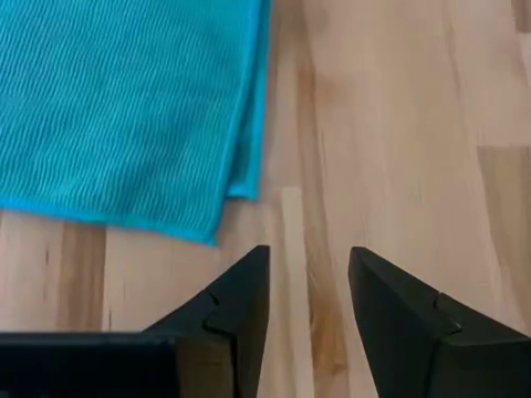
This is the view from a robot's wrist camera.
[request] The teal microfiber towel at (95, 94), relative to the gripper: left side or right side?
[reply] Left
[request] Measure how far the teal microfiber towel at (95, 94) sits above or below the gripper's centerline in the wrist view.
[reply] 0.047 m up
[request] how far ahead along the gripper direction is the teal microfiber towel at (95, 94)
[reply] 0.063 m
